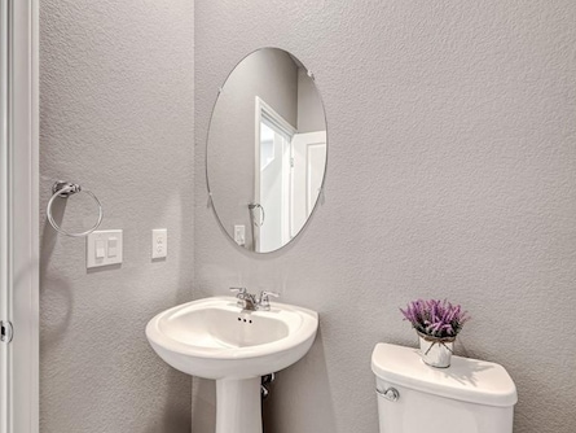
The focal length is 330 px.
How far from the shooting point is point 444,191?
1118 mm

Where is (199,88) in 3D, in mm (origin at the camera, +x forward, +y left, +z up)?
(1582, 431, 616)

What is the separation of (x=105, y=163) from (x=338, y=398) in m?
1.25

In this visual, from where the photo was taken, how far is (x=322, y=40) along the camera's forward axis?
1318 millimetres

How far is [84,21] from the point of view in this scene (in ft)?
3.60

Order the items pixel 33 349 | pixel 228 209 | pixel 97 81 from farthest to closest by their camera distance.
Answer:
pixel 228 209, pixel 97 81, pixel 33 349

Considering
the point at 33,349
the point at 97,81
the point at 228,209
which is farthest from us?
the point at 228,209

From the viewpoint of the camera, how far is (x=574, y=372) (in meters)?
0.97

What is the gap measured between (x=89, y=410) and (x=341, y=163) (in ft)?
4.17

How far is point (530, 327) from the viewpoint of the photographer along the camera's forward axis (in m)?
1.01

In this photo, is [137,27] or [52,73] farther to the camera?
[137,27]

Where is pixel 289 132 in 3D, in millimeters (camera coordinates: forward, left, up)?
(1370, -2, 346)

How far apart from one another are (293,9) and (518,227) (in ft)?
3.86

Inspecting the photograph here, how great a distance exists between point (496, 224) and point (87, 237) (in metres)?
1.35

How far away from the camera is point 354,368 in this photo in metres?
1.24

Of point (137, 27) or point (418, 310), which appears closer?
point (418, 310)

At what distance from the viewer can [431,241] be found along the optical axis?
3.72 feet

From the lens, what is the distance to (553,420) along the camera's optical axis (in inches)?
38.8

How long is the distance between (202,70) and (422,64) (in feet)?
3.25

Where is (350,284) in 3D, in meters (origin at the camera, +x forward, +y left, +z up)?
(1.25, -0.24, -0.26)

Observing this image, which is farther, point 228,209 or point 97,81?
point 228,209

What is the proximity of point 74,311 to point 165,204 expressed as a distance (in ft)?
1.79

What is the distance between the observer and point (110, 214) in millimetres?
1178
